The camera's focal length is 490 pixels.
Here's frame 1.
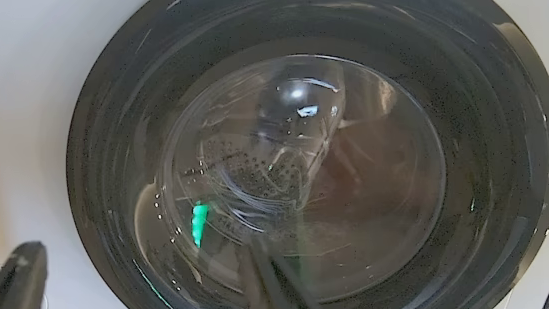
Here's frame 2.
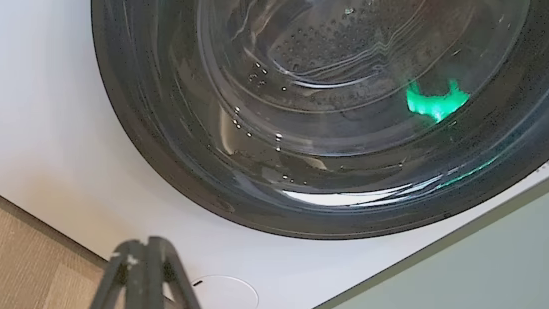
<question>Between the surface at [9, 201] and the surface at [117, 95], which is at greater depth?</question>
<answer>The surface at [9, 201].</answer>
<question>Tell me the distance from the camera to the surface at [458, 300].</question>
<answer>775mm.</answer>
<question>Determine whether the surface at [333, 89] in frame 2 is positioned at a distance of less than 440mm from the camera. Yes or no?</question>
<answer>No.</answer>
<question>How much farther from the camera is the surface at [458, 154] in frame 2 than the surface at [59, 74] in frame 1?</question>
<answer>77mm.</answer>
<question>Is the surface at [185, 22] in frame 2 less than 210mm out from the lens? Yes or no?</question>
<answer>No.</answer>
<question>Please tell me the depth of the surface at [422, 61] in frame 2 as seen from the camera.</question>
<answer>537mm.</answer>
